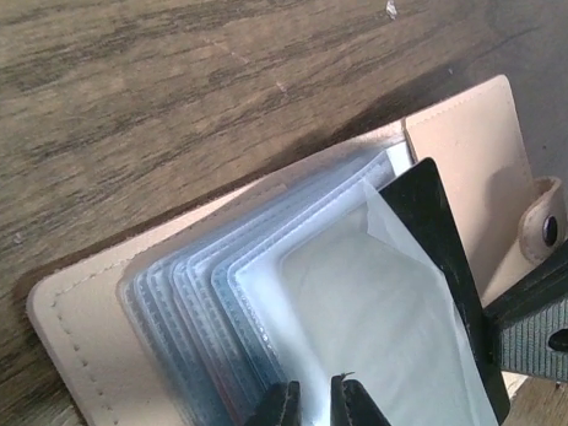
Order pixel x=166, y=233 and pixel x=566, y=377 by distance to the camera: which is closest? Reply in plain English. Pixel x=166, y=233 is nearer the lens.
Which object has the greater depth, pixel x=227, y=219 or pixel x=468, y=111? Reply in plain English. The more distant is pixel x=468, y=111.
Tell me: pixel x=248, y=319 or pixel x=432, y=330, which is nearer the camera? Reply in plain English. That would be pixel x=248, y=319.
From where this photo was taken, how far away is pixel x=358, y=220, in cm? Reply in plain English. The camera is 10.6 cm from pixel x=358, y=220.
